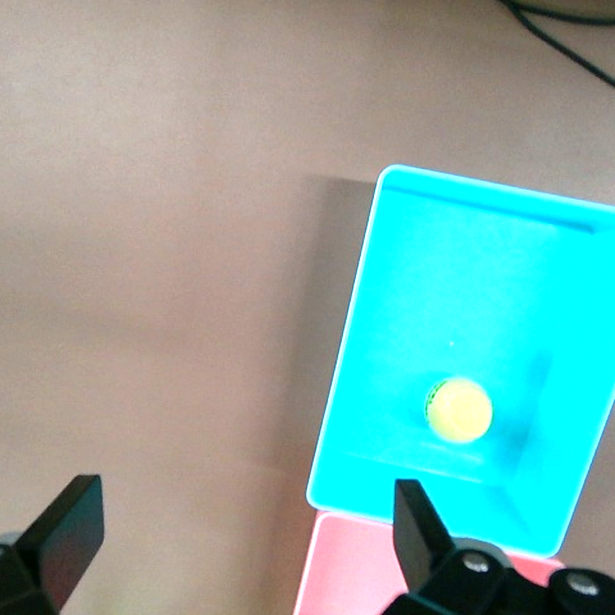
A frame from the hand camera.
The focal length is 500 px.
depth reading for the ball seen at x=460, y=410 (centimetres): 48.0
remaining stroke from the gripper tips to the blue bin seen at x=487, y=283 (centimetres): 35.4
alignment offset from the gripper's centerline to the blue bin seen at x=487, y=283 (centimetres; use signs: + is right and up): [22.4, 4.5]
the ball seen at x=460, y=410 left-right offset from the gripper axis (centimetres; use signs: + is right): 18.4
